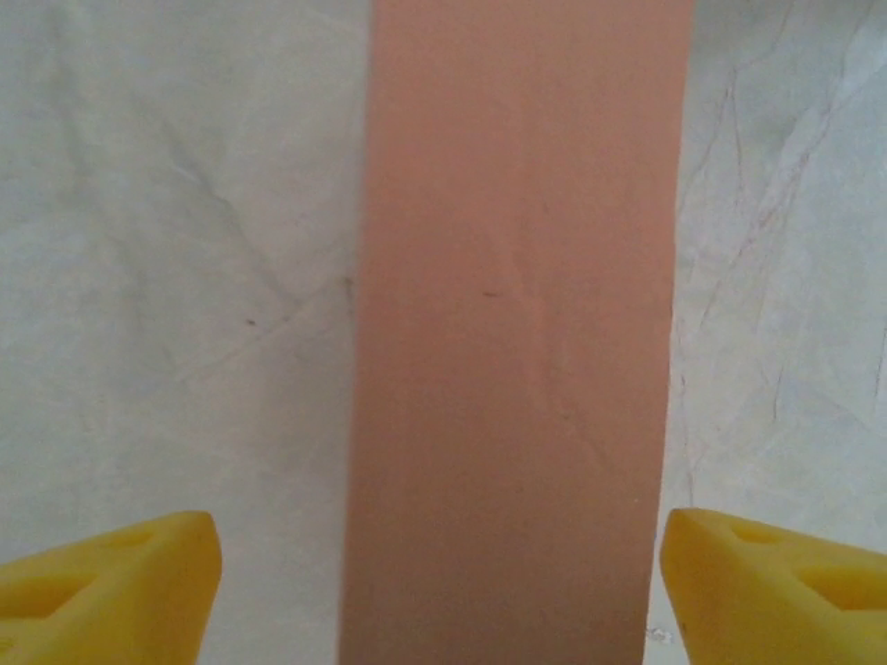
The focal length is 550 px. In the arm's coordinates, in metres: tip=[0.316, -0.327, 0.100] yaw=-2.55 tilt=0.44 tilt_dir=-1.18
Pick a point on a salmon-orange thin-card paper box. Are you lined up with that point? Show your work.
Salmon-orange thin-card paper box: at (524, 125)
Going straight down, the gripper lands at: (440, 540)
Offset right in the image ≈ 0.008 m
Offset up in the image ≈ 0.062 m
Image right, in the arm's axes = (cos(yaw), sin(yaw)) = (cos(-2.55), sin(-2.55)) = (-0.830, -0.558)
Image up, in the arm's axes = (-sin(yaw), cos(yaw)) = (0.558, -0.830)
Move = offset right · image right + offset up · image up = 0.008 · (-0.830, -0.558) + 0.062 · (0.558, -0.830) = (0.028, -0.056) m
New position = tip + move = (0.316, -0.327) + (0.028, -0.056) = (0.344, -0.383) m
Distance to move = √(0.028² + (-0.056)²) = 0.063 m
Lined up (within 0.02 m)? 0.063 ≥ 0.02, so no
